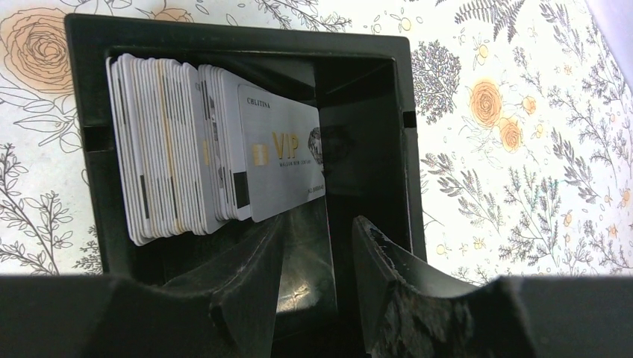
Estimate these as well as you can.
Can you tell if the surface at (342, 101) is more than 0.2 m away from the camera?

no

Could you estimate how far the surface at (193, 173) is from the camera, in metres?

I'd estimate 0.099 m.

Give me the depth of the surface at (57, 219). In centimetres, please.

15.0 cm, roughly.

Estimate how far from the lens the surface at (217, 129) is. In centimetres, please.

Roughly 10.9 cm from the viewpoint.

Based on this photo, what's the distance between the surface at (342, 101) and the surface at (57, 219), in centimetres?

Just about 14.9 cm.

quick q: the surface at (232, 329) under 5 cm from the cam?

no

